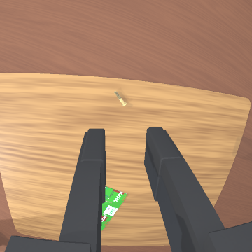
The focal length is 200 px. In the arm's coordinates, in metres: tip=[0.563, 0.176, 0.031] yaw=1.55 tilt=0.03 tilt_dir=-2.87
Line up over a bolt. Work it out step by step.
Bolt: at (120, 98)
Going straight down, the gripper lands at: (118, 107)
Offset right in the image ≈ 0.002 m
Offset up in the image ≈ 0.010 m
Image right, in the arm's axes = (cos(yaw), sin(yaw)) = (cos(1.55), sin(1.55)) = (0.021, 1.000)
Image up, in the arm's axes = (-sin(yaw), cos(yaw)) = (-1.000, 0.021)
Move = offset right × image right + offset up × image up = 0.002 × (0.021, 1.000) + 0.010 × (-1.000, 0.021) = (-0.010, 0.002) m
Goal = tip + move = (0.563, 0.176) + (-0.010, 0.002) = (0.553, 0.178) m
Length of the move = √((-0.010)² + 0.002²) = 0.010 m
Lined up before moving (within 0.02 m)? 0.010 < 0.02, so yes
